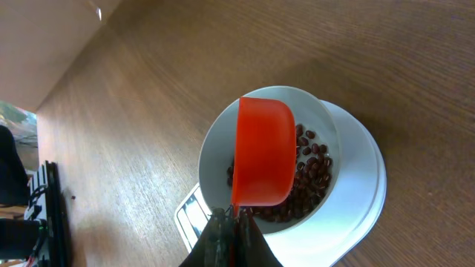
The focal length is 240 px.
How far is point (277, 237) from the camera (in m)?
0.204
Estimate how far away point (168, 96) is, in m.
0.432
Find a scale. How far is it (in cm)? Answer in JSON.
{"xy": [315, 243], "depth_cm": 18.8}
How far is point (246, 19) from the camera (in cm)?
40.0
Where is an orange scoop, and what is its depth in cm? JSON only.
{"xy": [264, 156], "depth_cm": 9.8}
